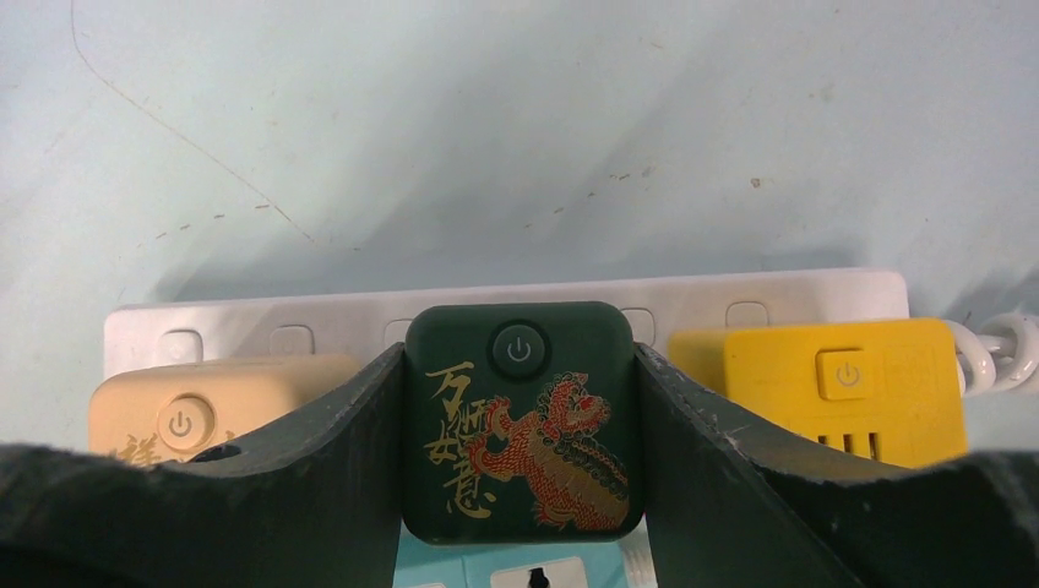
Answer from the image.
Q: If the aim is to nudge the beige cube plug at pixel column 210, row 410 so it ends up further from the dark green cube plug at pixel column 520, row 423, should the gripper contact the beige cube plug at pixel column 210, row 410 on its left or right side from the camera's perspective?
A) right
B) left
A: A) right
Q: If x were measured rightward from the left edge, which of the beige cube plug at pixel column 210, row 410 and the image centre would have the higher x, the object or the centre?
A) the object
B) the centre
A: B) the centre
